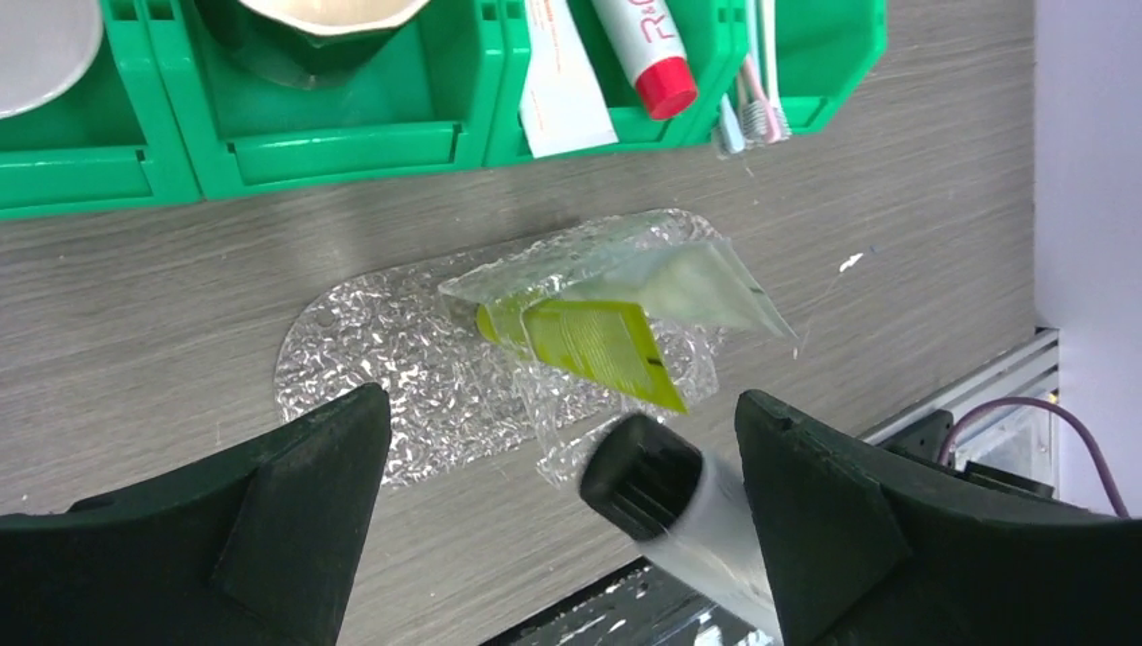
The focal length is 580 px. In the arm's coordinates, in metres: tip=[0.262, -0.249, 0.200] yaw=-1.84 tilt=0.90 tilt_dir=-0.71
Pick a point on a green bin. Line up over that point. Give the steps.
Green bin: at (93, 155)
Where the gripper would land: (402, 334)
Offset right in the image ≈ -0.117 m
Offset up in the image ≈ 0.074 m
Image right, in the arm's axes = (cos(yaw), sin(yaw)) = (cos(-1.84), sin(-1.84)) = (-0.266, -0.964)
Image up, in the arm's axes = (-sin(yaw), cos(yaw)) = (0.964, -0.266)
Move = offset right × image right + offset up × image up = -0.117 × (-0.266, -0.964) + 0.074 × (0.964, -0.266) = (0.102, 0.093) m
Target = tip + move = (0.262, -0.249) + (0.102, 0.093) = (0.364, -0.156) m
Length of the move = √(0.102² + 0.093²) = 0.138 m
Lined up before moving (within 0.02 m)? 0.138 ≥ 0.02, so no
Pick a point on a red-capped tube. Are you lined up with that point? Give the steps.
Red-capped tube: at (640, 27)
Where the gripper would land: (402, 334)
Offset right in the image ≈ 0.103 m
Offset up in the image ≈ 0.153 m
Image right, in the arm's axes = (cos(yaw), sin(yaw)) = (cos(-1.84), sin(-1.84)) = (-0.266, -0.964)
Image up, in the arm's axes = (-sin(yaw), cos(yaw)) = (0.964, -0.266)
Move = offset right × image right + offset up × image up = 0.103 × (-0.266, -0.964) + 0.153 × (0.964, -0.266) = (0.120, -0.140) m
Target = tip + move = (0.262, -0.249) + (0.120, -0.140) = (0.382, -0.389) m
Length of the move = √(0.120² + (-0.140)²) = 0.184 m
Lined up (within 0.02 m)? 0.184 ≥ 0.02, so no
